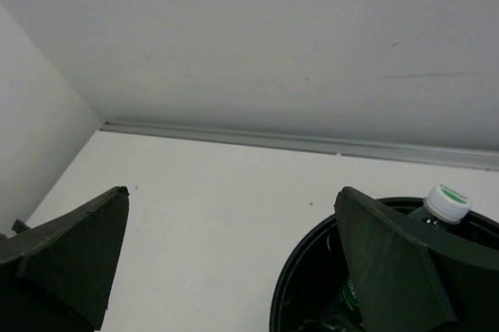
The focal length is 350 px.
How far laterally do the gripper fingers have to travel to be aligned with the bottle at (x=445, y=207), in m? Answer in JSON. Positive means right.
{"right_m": 0.18}

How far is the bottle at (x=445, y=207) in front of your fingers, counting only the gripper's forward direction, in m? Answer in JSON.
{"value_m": 0.07}

